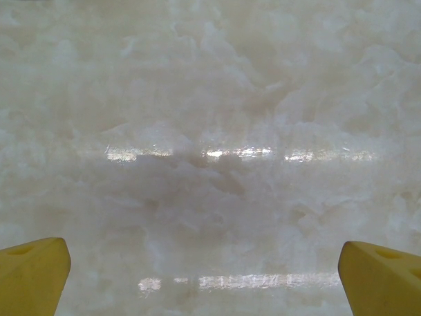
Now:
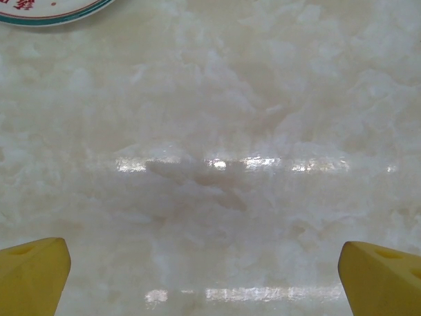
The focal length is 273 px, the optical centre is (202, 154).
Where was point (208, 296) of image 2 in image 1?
[203, 283]
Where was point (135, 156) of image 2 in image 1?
[125, 136]
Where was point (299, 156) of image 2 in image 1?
[300, 137]
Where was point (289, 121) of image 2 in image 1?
[291, 99]
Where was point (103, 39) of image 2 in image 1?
[89, 8]
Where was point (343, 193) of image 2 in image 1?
[345, 176]
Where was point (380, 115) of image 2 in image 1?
[385, 94]
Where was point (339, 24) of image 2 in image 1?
out of view
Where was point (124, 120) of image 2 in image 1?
[113, 97]
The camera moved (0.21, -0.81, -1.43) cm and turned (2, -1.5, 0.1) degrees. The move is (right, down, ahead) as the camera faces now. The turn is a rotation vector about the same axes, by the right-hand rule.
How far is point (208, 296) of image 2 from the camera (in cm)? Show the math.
Match in image 1: (203, 283)
Lens distortion: small
Corrected for the turn = (203, 283) rotated by (-2, 1.5, -0.1) degrees = (210, 295)
Shift in x = 210 − 208 = 2 px, too small to triangulate
Depth by eye ≈ 23.8 cm
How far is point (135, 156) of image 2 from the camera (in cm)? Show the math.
Match in image 1: (125, 136)
Lens distortion: small
Corrected for the turn = (125, 136) rotated by (-2, 1.5, -0.1) degrees = (133, 146)
Shift in y = 146 − 156 = -10 px
Pixels from centre = 146 − 154 = -8 px
Depth = (focal length × move down − pixels from centre × move ahead) ÷ shift = (273 × (-0.81) − (-8) × (-1.43)) ÷ (-10) = (-221.13 − 11.44) ÷ (-10) = -232.57 ÷ (-10) = 23.3 cm
